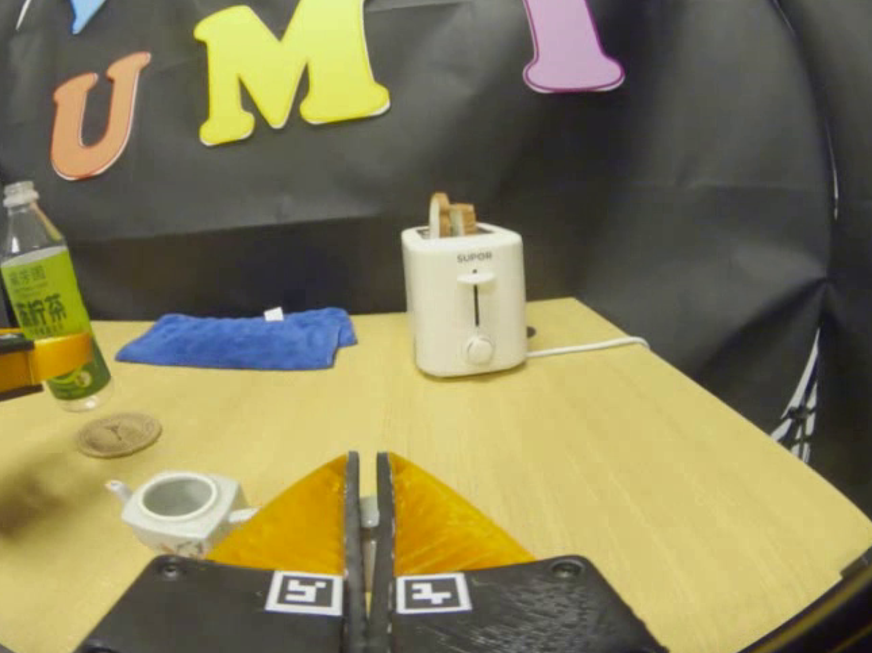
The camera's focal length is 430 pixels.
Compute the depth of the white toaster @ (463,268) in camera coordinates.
41.3 cm
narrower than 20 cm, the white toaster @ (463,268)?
yep
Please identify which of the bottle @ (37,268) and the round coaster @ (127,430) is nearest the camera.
the bottle
